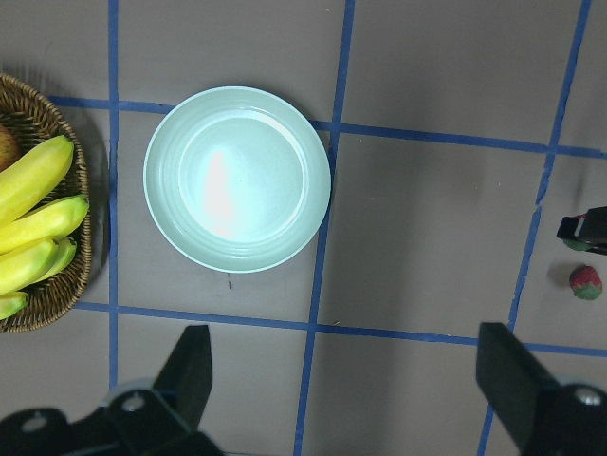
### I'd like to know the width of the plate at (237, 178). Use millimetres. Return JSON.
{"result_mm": 195}

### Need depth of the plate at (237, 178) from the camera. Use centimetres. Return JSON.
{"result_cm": 47.8}

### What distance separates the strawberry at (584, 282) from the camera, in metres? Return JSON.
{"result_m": 0.494}

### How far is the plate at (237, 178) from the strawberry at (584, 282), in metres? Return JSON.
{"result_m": 0.402}

